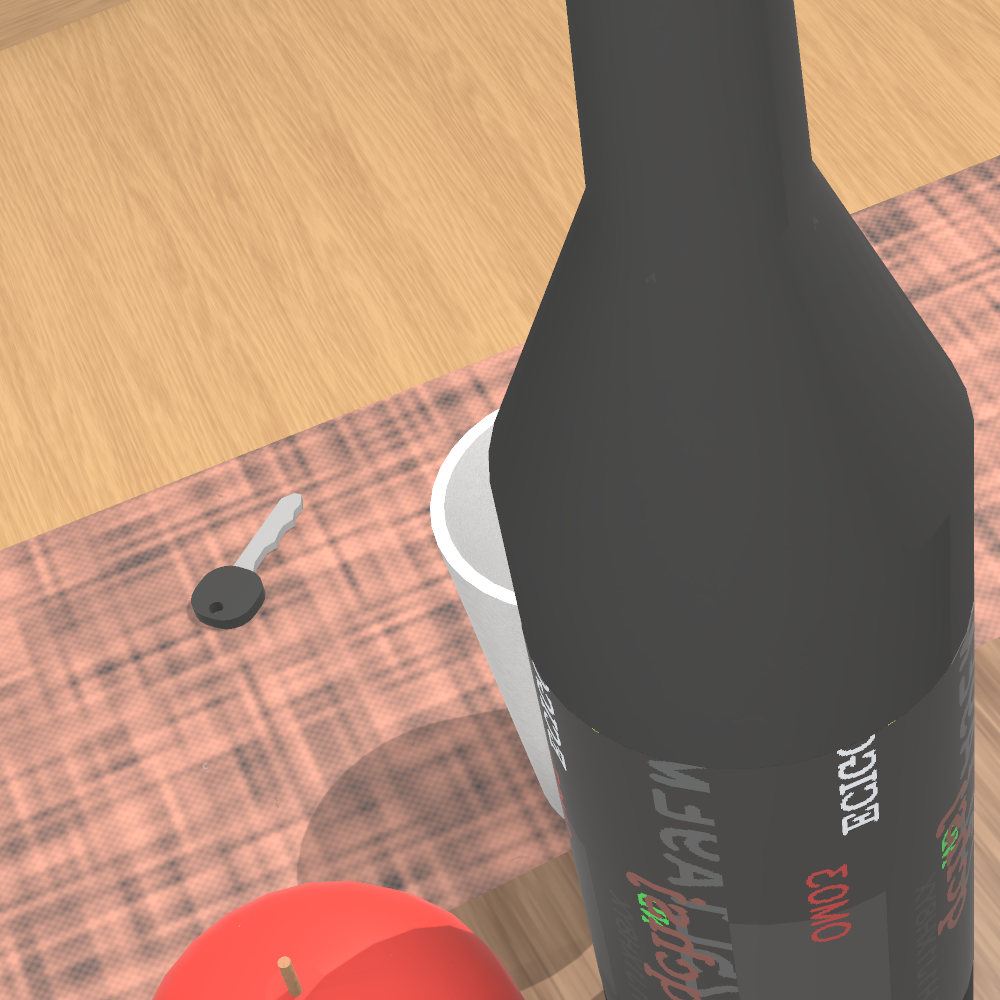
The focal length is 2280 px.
<question>What's the z-distance of the surface at (x=283, y=341) from the camera?
A) 0.932 m
B) 1.719 m
C) 0.505 m</question>
<answer>B</answer>
<question>What's the z-distance of the key at (x=242, y=578) from the camera?
A) 0.192 m
B) 0.603 m
C) 0.340 m</question>
<answer>B</answer>
<question>What's the z-distance of the surface at (x=564, y=366) from the camera?
A) 0.330 m
B) 0.531 m
C) 0.127 m
D) 0.205 m</question>
<answer>A</answer>
<question>What's the z-distance of the surface at (x=885, y=321) from the camera?
A) 0.176 m
B) 0.329 m</question>
<answer>B</answer>
<question>What's the z-distance of the surface at (x=514, y=574) from the camera?
A) 0.202 m
B) 0.362 m</question>
<answer>B</answer>
<question>What's the z-distance of the surface at (x=771, y=836) from the camera?
A) 0.194 m
B) 0.709 m
C) 0.371 m
D) 1.354 m</question>
<answer>C</answer>
